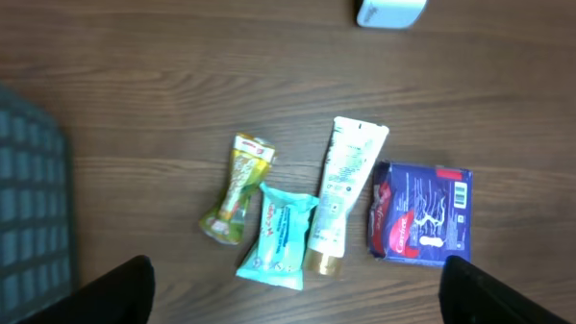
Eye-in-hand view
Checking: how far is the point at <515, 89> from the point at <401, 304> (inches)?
15.1 inches

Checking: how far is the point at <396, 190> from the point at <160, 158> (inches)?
12.2 inches

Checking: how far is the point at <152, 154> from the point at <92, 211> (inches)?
4.1 inches

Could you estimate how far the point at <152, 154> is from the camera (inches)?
16.4 inches

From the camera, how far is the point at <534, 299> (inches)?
17.9 inches

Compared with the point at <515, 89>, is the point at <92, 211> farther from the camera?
no

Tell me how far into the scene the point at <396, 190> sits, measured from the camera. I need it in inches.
15.3 inches

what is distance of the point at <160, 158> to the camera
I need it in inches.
16.4 inches

